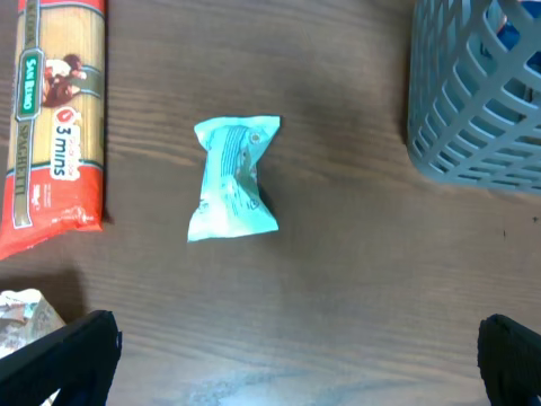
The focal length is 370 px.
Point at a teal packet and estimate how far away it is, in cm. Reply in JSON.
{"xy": [231, 214], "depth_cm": 31.9}
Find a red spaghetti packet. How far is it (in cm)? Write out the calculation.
Location: (55, 159)
Edge pixels: (11, 127), (102, 132)
Span in pixels = sqrt((102 - 11)**2 + (132 - 127)**2) = 91 px
Actual span ~ 8.2 cm
Depth = focal length * actual span / span in pixels = 370 * 8.2 / 91 = 33.3 cm
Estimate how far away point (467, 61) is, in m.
0.210
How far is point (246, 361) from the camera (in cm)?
32.5
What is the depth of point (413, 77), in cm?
36.8
